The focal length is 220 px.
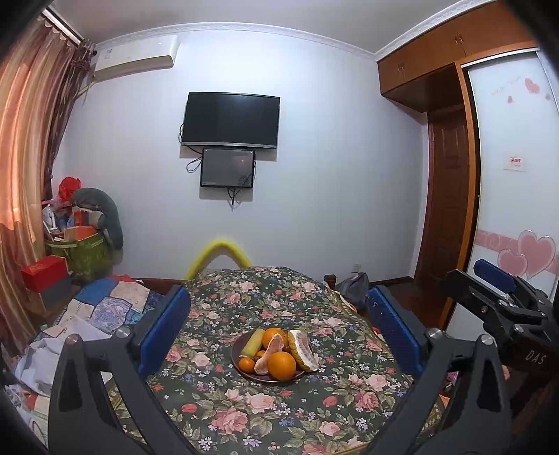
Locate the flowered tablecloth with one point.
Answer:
(244, 413)

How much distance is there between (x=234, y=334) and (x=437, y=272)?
2184 mm

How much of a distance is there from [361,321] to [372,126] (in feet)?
5.986

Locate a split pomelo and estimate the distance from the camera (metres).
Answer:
(303,349), 0.414 metres

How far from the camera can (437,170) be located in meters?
1.807

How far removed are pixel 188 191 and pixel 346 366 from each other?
1544mm

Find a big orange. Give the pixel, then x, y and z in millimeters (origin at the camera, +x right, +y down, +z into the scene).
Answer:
(282, 365), at (4, 275, 360)

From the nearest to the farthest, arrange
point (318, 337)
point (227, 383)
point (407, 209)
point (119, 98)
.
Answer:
1. point (227, 383)
2. point (318, 337)
3. point (119, 98)
4. point (407, 209)

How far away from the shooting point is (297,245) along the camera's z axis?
5.998ft

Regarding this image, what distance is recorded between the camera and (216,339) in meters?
0.493

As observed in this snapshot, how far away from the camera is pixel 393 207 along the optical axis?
1.997m

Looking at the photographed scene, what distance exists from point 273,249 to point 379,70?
2.149 m

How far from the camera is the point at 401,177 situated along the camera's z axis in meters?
1.958

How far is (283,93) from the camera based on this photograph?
1.559 meters

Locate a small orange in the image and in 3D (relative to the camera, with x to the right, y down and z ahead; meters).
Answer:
(247, 364), at (-0.069, 0.291, 0.381)

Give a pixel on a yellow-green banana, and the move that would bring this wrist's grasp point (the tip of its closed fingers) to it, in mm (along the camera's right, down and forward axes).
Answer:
(254, 341), offset (-60, 245, 336)

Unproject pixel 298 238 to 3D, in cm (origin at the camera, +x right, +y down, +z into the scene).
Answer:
(16.1, 10.5, 181.8)

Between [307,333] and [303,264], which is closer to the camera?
[307,333]

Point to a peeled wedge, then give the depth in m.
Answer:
(270, 352), 0.411 m

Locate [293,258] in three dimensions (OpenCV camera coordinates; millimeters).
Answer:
(116, 279, 1840)

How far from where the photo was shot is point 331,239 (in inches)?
74.60

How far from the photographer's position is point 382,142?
183.8 centimetres

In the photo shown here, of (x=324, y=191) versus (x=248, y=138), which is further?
(x=324, y=191)
